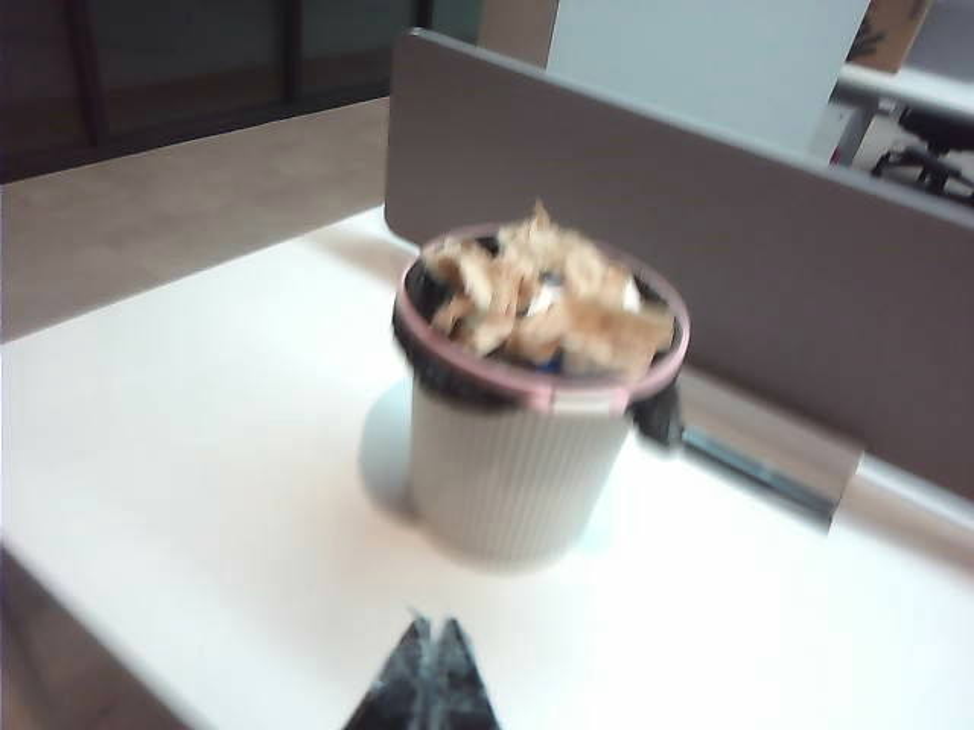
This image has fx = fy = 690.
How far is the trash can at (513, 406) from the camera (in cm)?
58.3
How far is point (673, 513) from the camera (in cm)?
76.6
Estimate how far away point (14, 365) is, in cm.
80.0
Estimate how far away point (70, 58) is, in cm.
274.9
